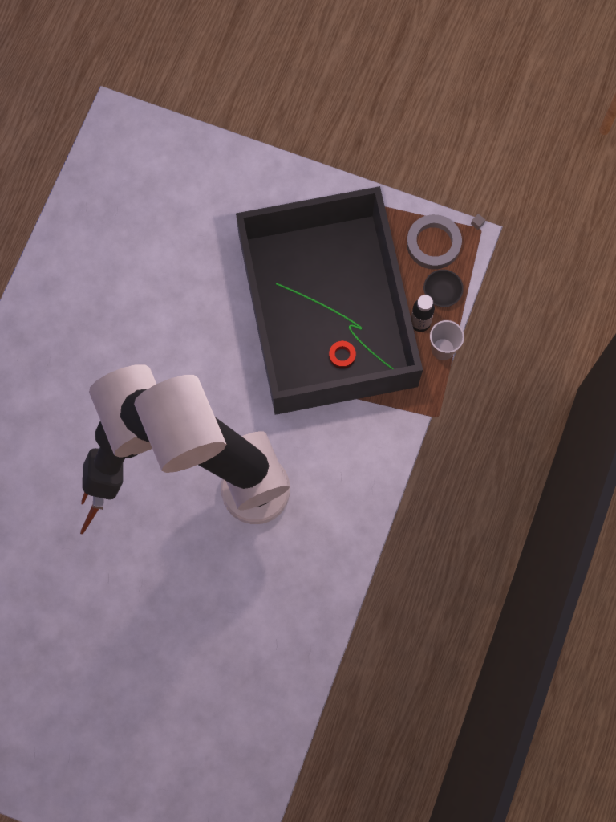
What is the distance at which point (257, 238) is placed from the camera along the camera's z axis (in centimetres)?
284.4

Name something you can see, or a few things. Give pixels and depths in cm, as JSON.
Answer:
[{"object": "bottle", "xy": [423, 313], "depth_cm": 269.9}, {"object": "bowl", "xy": [443, 287], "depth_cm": 281.4}]

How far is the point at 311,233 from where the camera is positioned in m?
2.85

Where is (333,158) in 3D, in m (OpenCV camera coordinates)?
(0.072, -0.718, 3.828)

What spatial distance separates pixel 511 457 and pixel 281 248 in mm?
1074

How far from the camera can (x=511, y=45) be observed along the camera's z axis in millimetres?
3921

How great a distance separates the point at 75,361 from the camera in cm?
277.9

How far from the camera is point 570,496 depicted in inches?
113.58

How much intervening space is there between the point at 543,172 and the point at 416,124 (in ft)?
1.27

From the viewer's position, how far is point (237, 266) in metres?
2.83

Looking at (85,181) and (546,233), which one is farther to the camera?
(546,233)

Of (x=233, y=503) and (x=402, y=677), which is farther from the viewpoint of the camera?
(x=402, y=677)

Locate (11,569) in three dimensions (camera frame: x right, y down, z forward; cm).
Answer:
(-58.8, 31.4, 266.7)

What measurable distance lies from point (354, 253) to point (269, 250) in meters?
0.18

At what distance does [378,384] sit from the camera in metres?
2.68

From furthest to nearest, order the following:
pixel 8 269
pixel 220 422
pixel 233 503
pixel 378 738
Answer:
pixel 8 269
pixel 378 738
pixel 233 503
pixel 220 422

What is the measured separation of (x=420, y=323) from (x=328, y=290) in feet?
0.70

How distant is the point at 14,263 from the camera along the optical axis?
12.293 feet
